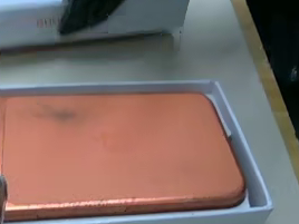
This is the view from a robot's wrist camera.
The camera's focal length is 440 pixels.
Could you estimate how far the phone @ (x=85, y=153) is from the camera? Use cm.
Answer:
21.2 cm
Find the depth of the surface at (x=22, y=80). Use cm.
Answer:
26.1 cm
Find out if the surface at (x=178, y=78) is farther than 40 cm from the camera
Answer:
No
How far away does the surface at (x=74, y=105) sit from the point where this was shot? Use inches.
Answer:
9.2 in
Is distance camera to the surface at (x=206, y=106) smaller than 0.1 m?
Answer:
No
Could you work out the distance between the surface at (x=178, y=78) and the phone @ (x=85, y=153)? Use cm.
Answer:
9.9 cm
